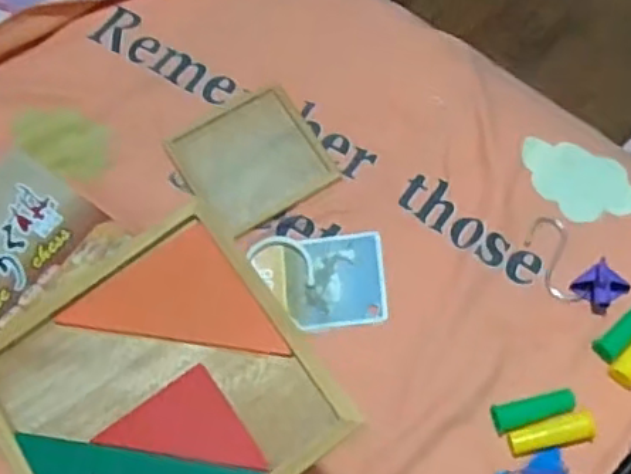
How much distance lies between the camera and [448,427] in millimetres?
541

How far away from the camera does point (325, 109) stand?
2.125ft

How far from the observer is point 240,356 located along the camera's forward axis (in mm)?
379

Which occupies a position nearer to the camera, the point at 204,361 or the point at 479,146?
the point at 204,361

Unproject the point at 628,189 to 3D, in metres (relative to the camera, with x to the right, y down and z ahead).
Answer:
(0.242, -0.037, 0.599)

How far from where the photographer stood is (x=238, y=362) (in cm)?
37.7

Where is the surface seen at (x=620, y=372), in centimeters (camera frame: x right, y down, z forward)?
(21.3, 9.5, 54.2)

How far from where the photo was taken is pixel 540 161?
610 millimetres

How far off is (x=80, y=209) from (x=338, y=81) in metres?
0.229

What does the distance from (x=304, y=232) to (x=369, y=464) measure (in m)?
0.182

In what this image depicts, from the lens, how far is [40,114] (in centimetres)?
65.7

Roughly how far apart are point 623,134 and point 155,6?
741mm

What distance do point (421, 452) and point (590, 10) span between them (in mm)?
956

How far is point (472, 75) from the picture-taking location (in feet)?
2.094

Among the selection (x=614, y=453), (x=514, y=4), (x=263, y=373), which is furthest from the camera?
(x=514, y=4)

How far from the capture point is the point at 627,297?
56.1 cm

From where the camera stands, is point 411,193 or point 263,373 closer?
point 263,373

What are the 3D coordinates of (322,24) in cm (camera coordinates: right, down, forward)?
(0.6, -17.8, 66.5)

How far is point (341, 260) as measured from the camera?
59.9 cm

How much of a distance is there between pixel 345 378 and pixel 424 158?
18.7 centimetres

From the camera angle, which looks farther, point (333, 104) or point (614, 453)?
point (333, 104)

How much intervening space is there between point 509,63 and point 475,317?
2.472 feet

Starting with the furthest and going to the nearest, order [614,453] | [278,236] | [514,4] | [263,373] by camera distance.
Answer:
[514,4] > [278,236] > [614,453] > [263,373]
